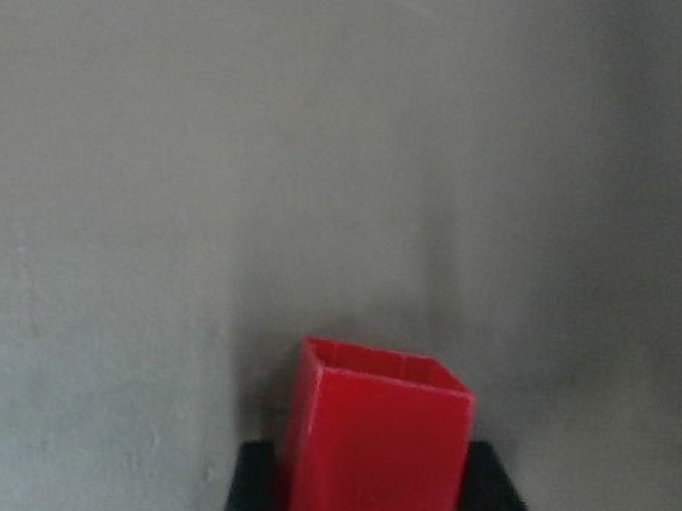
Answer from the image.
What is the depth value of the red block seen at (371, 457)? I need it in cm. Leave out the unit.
13.3
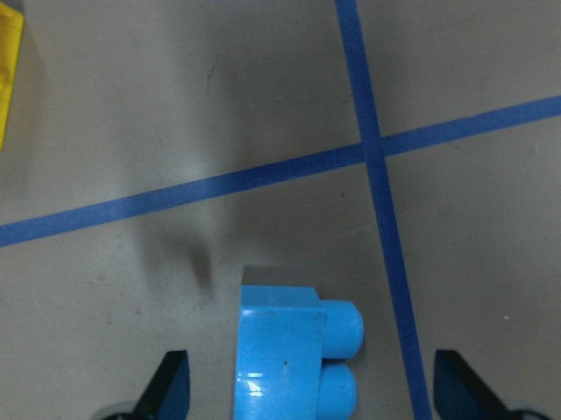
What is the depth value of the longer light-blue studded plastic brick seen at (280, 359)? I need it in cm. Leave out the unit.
16.7
